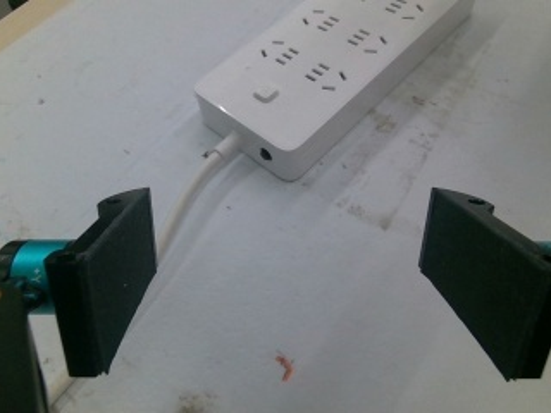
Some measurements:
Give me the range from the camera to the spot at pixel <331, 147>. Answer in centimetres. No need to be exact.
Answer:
Depth: 24 centimetres.
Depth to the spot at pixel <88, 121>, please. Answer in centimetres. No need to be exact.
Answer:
I'd say 27 centimetres.
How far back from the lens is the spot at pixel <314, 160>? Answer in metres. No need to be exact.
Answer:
Close to 0.23 metres.
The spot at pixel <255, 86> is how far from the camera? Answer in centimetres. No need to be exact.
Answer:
The camera is 23 centimetres from the spot at pixel <255, 86>.
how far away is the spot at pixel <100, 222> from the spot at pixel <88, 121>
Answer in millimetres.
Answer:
Straight line: 223 millimetres.
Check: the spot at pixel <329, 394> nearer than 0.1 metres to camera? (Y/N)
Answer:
N
